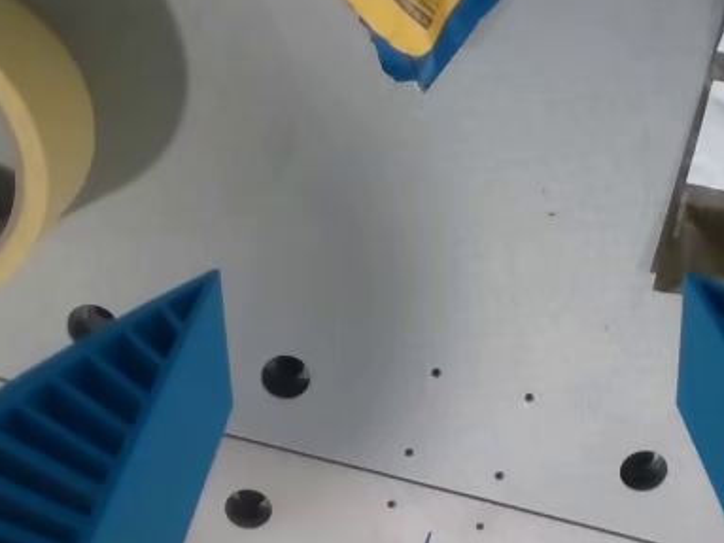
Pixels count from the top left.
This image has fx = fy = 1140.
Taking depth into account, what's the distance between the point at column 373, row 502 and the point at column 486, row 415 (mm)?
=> Roughly 58 millimeters.
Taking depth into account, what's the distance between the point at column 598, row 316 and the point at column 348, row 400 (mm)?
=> Roughly 97 millimeters.
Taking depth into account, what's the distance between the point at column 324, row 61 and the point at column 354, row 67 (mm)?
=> Roughly 10 millimeters.
